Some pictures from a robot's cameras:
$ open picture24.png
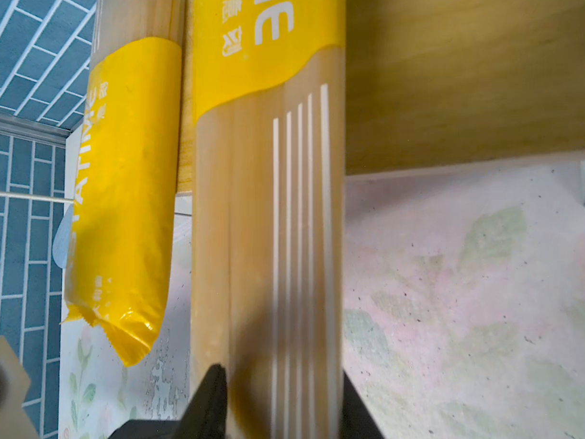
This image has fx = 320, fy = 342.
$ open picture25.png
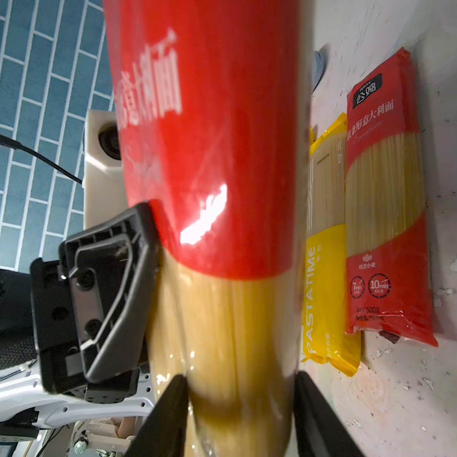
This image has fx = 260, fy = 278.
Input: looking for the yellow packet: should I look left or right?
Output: Right
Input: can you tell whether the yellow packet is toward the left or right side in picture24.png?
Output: Left
